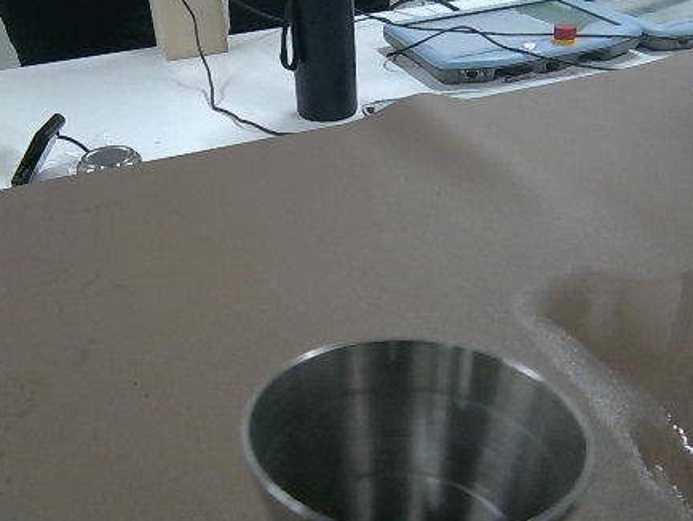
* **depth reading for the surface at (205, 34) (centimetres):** 107.0
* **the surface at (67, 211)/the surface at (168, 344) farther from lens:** surface at (67, 211)
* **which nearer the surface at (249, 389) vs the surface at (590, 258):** surface at (249, 389)
